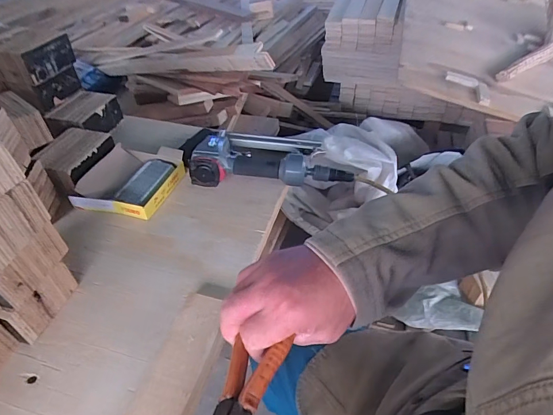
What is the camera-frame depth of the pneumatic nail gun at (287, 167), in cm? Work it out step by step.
Edge pixels: (189, 176), (354, 174)
Real size parallel to the image plane ≈ 30.6 cm
Apparent size = √((354 − 189)² + (176 − 174)²) = 165 px
Focal length ≈ 360 px
Depth = focal length × real size ÷ apparent size = 360 × 30.6 ÷ 165 = 66.8 cm
